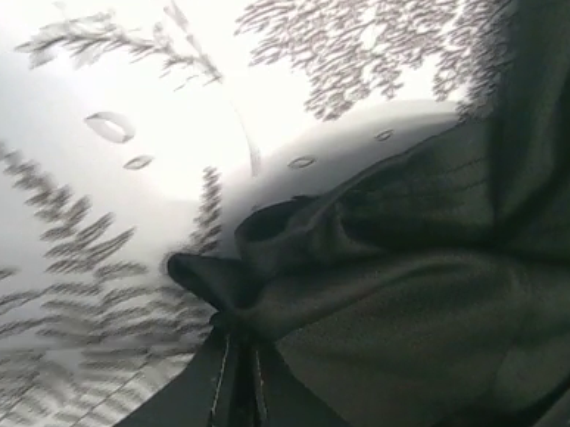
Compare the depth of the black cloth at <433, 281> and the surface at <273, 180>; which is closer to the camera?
That would be the surface at <273, 180>.
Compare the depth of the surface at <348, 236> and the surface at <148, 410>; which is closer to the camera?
That would be the surface at <148, 410>.
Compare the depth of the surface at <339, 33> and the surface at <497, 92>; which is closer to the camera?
That would be the surface at <339, 33>.
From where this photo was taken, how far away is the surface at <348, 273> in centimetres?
14.1cm or so.
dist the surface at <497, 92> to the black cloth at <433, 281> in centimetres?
Approximately 4.9cm.
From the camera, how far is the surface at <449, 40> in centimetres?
Around 13.3cm.
